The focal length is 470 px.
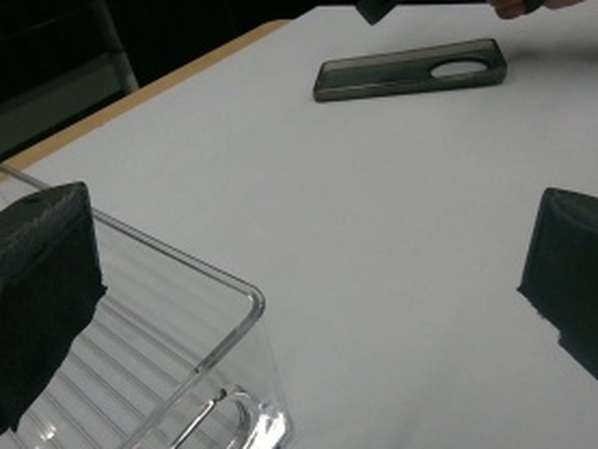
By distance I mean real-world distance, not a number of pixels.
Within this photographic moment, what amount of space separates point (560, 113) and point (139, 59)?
2.303 m

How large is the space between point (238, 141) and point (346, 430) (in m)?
0.270

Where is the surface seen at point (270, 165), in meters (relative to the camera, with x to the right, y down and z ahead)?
(-0.022, -0.045, 0.355)

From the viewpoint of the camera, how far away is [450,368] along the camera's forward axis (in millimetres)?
197

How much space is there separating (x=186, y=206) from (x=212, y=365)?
211mm

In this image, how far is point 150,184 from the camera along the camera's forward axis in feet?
1.184

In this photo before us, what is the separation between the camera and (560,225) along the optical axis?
83 millimetres

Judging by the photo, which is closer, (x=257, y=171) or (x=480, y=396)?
(x=480, y=396)

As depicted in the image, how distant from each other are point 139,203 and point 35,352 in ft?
0.920

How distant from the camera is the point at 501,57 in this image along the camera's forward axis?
41.7cm

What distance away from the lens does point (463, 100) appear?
1.273 feet

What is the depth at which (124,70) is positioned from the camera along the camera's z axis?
69.52 inches

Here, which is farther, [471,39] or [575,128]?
[471,39]

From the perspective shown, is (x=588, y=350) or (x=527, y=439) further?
(x=527, y=439)

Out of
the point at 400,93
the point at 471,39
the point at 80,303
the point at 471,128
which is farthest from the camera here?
the point at 471,39

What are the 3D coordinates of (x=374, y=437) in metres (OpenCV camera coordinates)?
(0.029, 0.081, 0.179)

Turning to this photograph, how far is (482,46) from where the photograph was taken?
17.45 inches

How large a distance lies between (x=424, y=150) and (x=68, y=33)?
1.873m

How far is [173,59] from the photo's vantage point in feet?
8.010

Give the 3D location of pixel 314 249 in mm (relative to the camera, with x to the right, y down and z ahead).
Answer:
(8, 14, 270)

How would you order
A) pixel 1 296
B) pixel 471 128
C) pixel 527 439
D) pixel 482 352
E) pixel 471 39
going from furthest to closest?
pixel 471 39, pixel 471 128, pixel 482 352, pixel 527 439, pixel 1 296

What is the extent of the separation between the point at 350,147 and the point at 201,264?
0.714ft

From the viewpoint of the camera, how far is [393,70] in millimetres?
443
